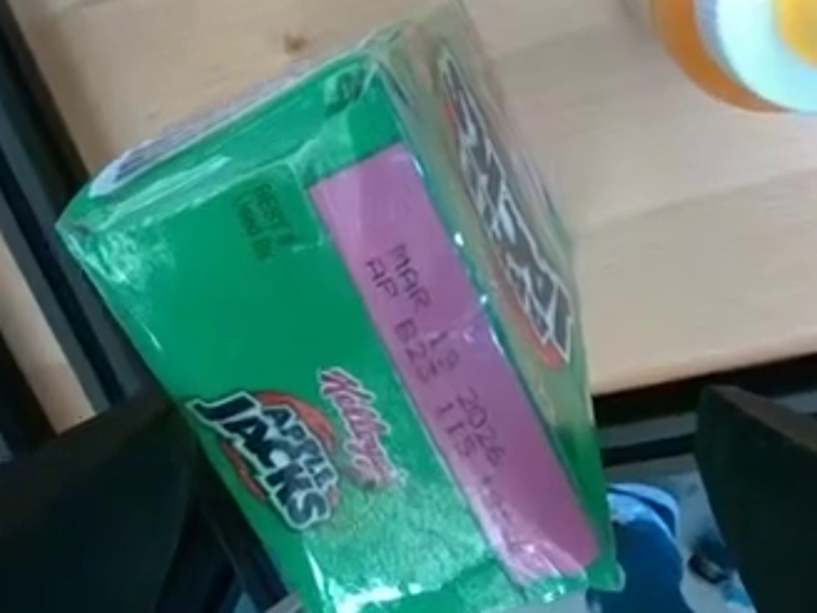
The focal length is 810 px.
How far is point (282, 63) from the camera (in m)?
0.202
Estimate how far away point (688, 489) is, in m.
0.225
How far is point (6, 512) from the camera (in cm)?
6.8
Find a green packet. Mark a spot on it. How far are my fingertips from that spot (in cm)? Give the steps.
Where the fingertips would meet: pixel (443, 418), depth ~ 11.0 cm
Green packet: pixel (320, 242), depth ~ 8.3 cm
Forward = object depth - fingertip depth = 8.3 - 11.0 = -2.7 cm
Right of the fingertips ~ -1.5 cm
Down from the fingertips ~ -2.3 cm
Straight-line distance = sqrt(forward**2 + right**2 + down**2) = sqrt((-2.7)**2 + (-1.5)**2 + (-2.3)**2) = 3.9 cm
